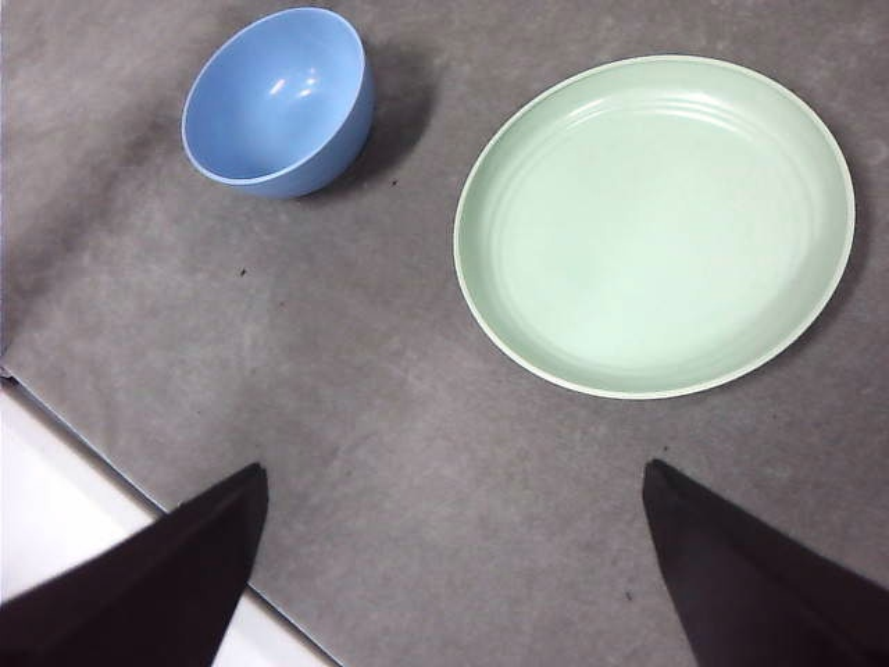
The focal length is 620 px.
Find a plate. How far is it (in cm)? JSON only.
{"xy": [653, 224], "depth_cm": 34.8}
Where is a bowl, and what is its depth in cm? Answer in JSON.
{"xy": [279, 102], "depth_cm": 46.2}
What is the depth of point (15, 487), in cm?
43.1
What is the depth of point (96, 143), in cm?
53.4
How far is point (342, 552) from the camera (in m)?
0.344
